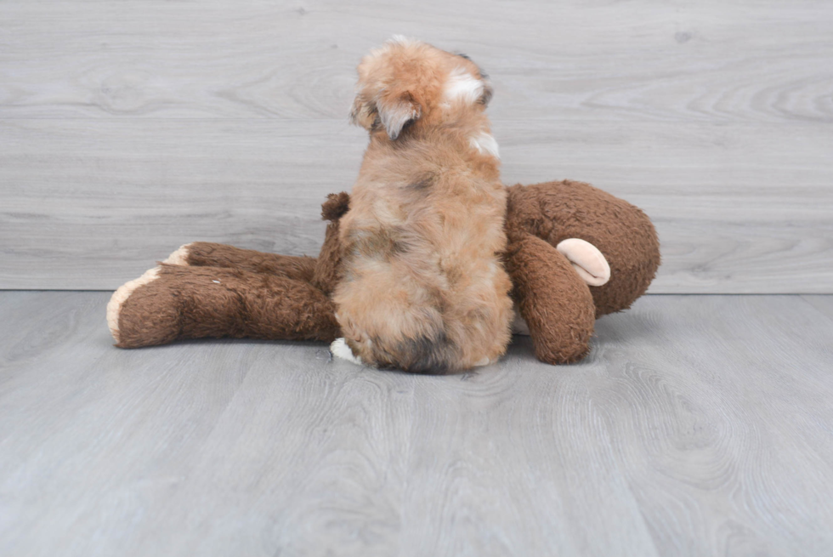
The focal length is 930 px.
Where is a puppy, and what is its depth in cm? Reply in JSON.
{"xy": [422, 218], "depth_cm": 68.5}
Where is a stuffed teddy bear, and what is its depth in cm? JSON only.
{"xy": [294, 291], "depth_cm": 75.8}
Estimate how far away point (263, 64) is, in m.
0.86
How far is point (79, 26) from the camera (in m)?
0.85
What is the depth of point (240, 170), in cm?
88.2
